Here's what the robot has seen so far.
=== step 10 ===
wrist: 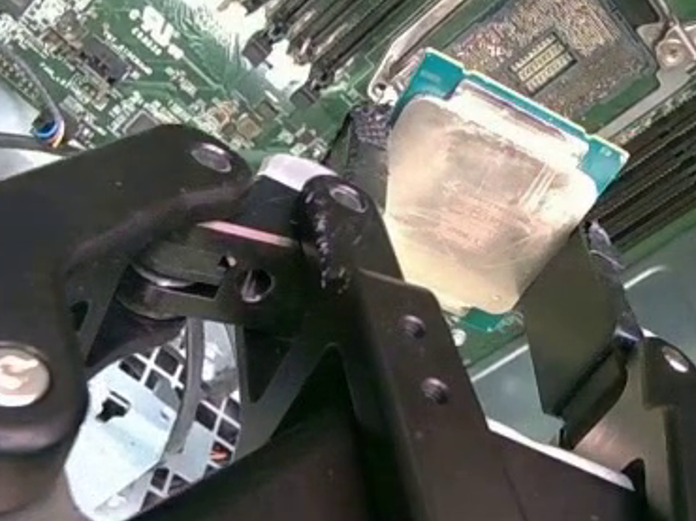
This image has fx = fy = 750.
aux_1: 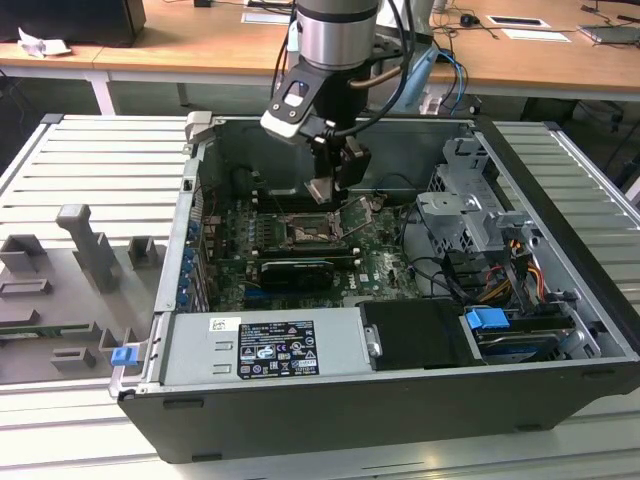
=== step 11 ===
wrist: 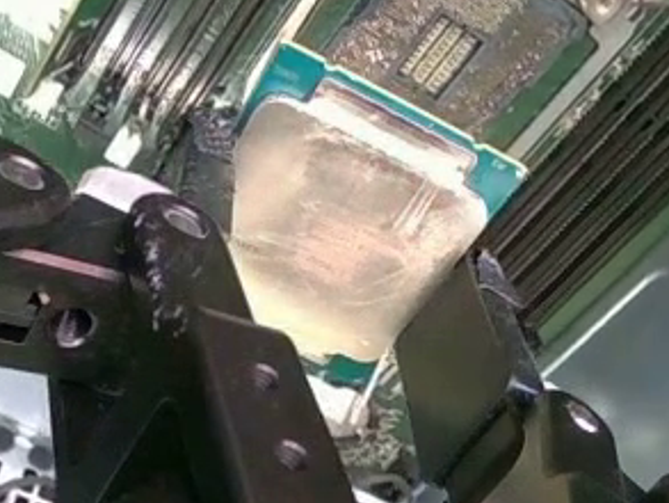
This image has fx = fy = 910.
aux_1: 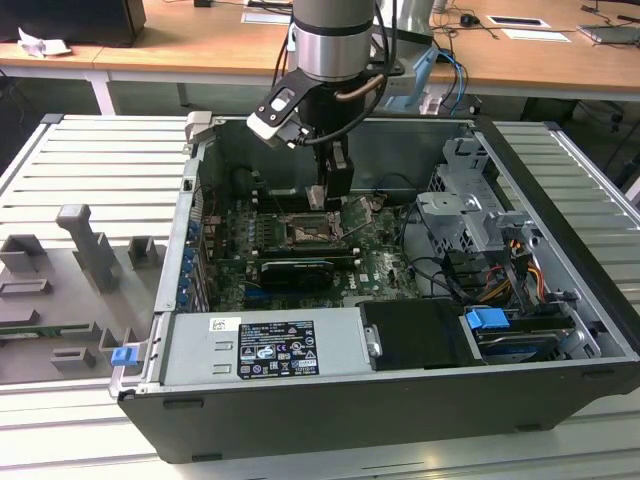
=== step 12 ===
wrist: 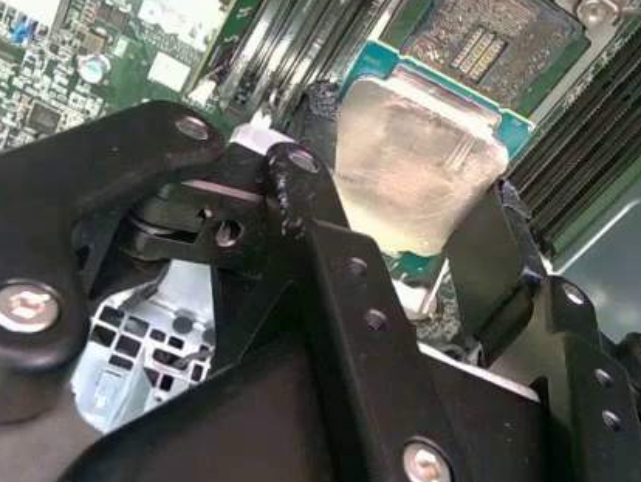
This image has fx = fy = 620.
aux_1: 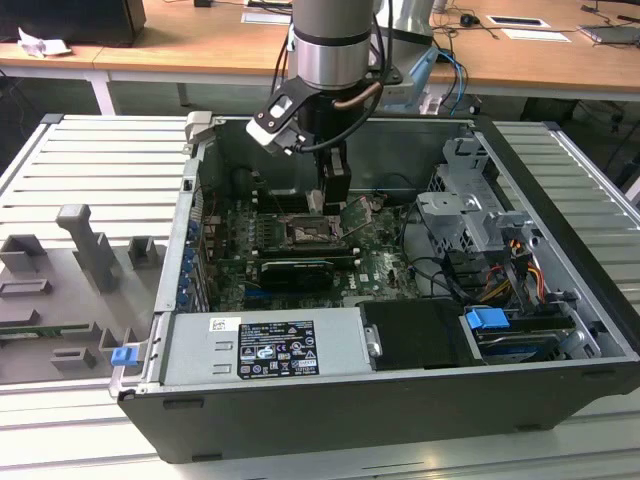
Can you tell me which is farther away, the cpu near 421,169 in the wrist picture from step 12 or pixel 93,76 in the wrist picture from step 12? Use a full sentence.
Seen from the camera, of the cpu near 421,169 in the wrist picture from step 12 and pixel 93,76 in the wrist picture from step 12 the further one is pixel 93,76 in the wrist picture from step 12.
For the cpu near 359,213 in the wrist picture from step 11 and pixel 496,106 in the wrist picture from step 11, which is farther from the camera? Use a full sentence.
Of the cpu near 359,213 in the wrist picture from step 11 and pixel 496,106 in the wrist picture from step 11, the one farther from the camera is pixel 496,106 in the wrist picture from step 11.
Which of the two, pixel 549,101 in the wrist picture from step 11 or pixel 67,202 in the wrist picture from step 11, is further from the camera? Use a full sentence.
Of the pair pixel 549,101 in the wrist picture from step 11 and pixel 67,202 in the wrist picture from step 11, the one farther out is pixel 549,101 in the wrist picture from step 11.
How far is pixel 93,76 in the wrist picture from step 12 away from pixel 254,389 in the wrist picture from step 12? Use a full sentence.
A straight line from pixel 93,76 in the wrist picture from step 12 to pixel 254,389 in the wrist picture from step 12 would be 202 mm long.
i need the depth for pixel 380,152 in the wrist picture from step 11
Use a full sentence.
The estimated depth of pixel 380,152 in the wrist picture from step 11 from the camera is 140 mm.
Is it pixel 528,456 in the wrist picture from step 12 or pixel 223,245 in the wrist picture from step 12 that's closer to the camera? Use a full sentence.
Between pixel 528,456 in the wrist picture from step 12 and pixel 223,245 in the wrist picture from step 12, the one that comes first in depth is pixel 528,456 in the wrist picture from step 12.
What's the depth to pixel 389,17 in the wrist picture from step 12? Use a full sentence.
The picture puts pixel 389,17 in the wrist picture from step 12 at a depth of 214 mm.
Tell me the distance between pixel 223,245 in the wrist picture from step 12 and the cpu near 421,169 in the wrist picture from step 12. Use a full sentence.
The vector from pixel 223,245 in the wrist picture from step 12 to the cpu near 421,169 in the wrist picture from step 12 has a length of 57 mm.
